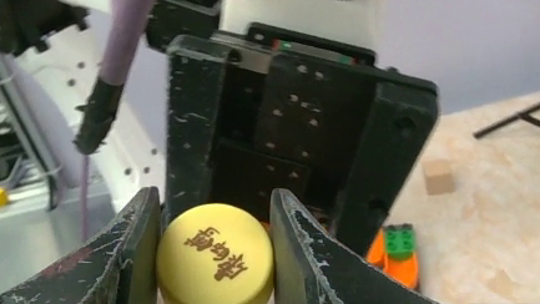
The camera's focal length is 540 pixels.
distance from fingertips to the yellow cap near (x=216, y=248)?
Answer: 0.023 meters.
